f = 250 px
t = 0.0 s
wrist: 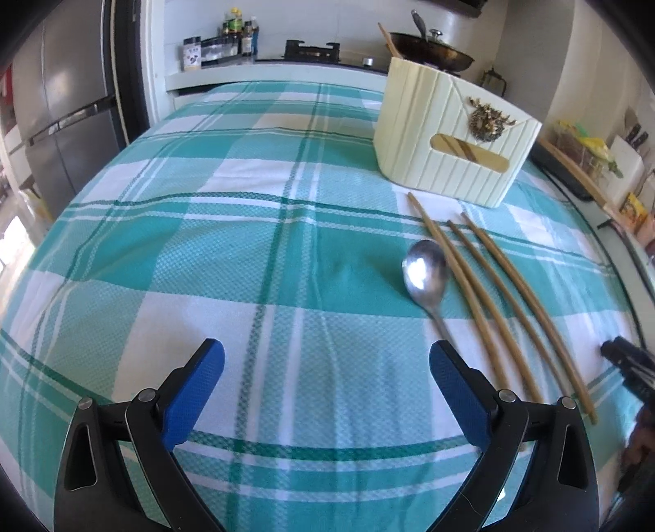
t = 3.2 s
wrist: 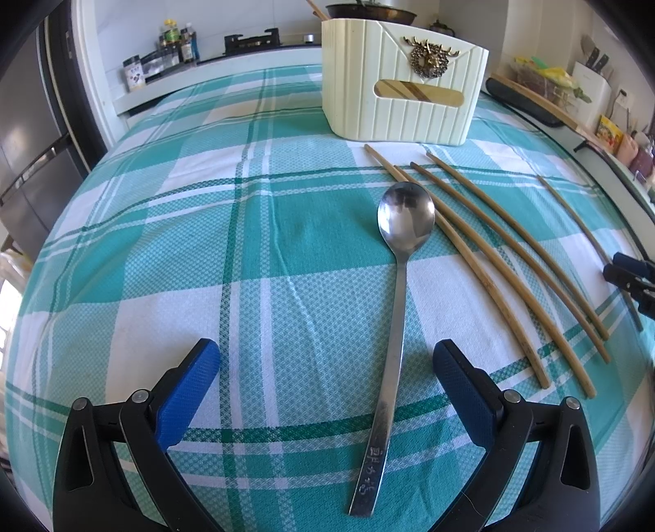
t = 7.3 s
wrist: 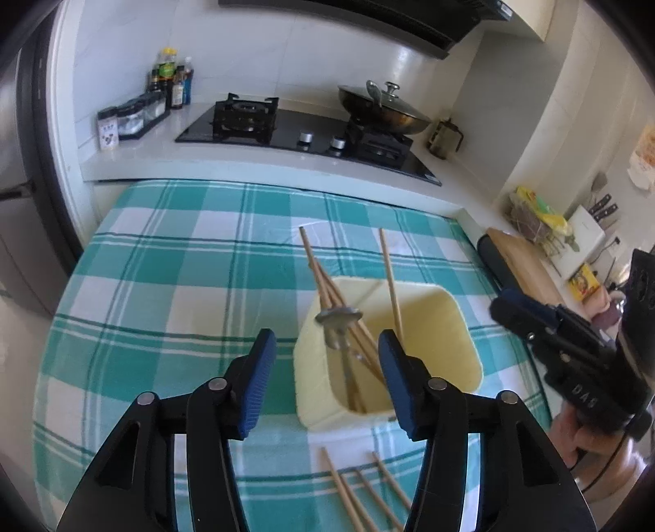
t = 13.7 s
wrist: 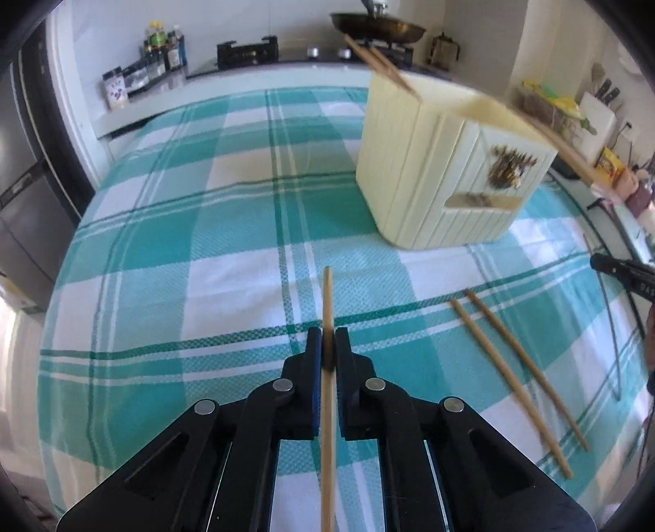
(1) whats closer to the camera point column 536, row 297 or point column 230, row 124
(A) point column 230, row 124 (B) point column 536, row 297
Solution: B
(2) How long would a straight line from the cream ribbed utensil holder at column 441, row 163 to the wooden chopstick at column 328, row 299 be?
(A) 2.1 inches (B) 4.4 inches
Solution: B
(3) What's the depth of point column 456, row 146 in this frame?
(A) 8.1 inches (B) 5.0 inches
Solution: B
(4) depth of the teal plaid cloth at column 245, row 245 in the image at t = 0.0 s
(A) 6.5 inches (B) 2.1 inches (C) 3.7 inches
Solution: A
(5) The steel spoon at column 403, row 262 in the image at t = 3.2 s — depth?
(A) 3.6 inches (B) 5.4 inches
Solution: B
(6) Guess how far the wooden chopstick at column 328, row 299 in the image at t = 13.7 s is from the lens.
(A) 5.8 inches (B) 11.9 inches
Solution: A
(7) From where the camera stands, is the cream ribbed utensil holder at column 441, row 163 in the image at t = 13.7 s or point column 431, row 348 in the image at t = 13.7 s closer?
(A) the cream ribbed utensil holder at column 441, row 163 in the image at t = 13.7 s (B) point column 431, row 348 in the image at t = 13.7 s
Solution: A
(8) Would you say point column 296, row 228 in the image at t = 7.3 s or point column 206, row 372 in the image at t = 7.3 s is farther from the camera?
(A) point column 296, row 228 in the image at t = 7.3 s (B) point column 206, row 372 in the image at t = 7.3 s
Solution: A
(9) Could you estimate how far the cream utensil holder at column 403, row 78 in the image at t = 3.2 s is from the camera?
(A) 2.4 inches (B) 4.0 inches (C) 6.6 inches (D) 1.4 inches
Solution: C
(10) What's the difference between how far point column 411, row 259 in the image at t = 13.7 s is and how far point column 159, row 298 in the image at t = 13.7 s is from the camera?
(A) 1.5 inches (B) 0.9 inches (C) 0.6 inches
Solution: A
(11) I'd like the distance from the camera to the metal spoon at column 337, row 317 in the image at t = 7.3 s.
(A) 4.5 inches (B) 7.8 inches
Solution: B
